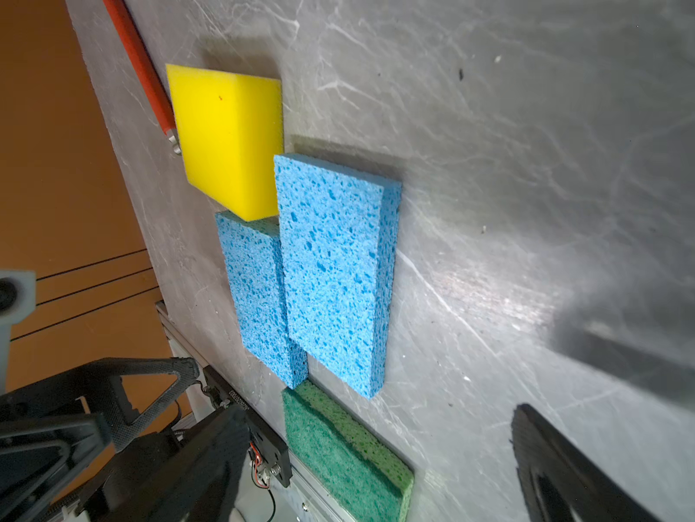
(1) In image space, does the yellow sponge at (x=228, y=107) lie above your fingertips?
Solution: Yes
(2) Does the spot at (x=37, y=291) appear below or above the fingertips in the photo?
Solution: Above
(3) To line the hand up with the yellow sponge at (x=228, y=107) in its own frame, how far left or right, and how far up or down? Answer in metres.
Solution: 0.076 metres to the left, 0.082 metres up
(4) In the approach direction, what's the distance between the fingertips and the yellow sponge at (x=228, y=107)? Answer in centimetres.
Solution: Around 10.6 centimetres
